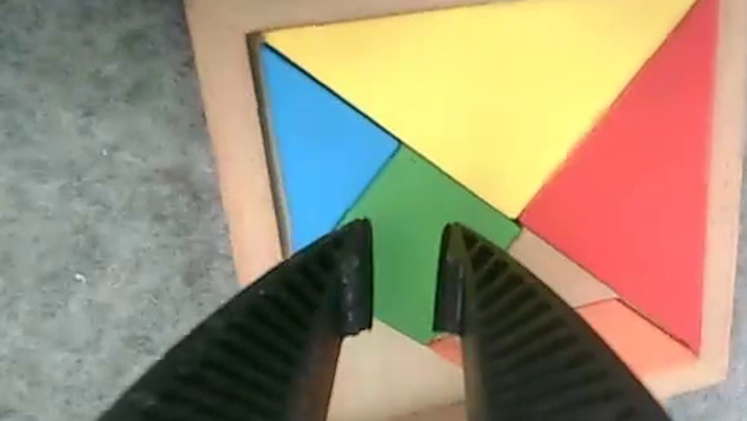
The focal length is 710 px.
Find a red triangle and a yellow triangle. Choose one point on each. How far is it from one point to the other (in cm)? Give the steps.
Red triangle: pixel (623, 208), depth ≈ 16.9 cm
Yellow triangle: pixel (495, 87), depth ≈ 15.2 cm
Difference in the image plane ≈ 4.2 cm
Depth difference = 16.9 - 15.2 = 1.7 cm
Distance = √(difference in the image plane² + depth difference²) = √(4.2² + 1.7²) = 4.5 cm
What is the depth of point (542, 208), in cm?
16.3
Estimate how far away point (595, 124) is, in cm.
16.1
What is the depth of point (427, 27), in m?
0.14
